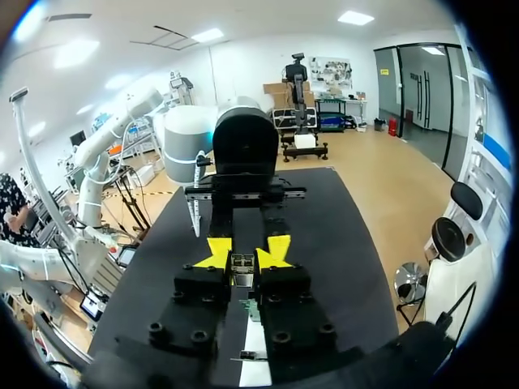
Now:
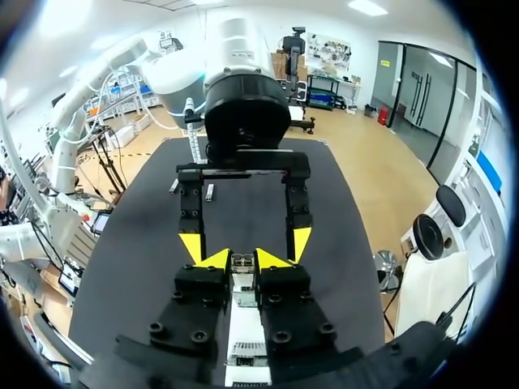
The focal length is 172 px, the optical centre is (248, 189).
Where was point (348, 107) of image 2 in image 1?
[358, 125]
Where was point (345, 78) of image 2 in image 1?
[350, 96]
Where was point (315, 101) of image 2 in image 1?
[326, 125]
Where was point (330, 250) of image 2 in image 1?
[339, 267]
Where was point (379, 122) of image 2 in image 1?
[390, 134]
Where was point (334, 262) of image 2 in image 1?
[343, 279]
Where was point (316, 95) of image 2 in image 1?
[326, 119]
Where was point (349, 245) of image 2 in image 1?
[358, 261]
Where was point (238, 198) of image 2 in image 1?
[253, 229]
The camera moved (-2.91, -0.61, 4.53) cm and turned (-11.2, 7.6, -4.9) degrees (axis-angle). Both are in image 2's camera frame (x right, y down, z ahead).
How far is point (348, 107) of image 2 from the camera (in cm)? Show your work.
Same point in image 1: (358, 125)
Lens distortion: too large to triangulate
Estimated depth ≈ 308.7 cm
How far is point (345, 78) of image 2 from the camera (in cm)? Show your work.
Same point in image 1: (350, 96)
Lens distortion: too large to triangulate
Estimated depth ≈ 293.2 cm
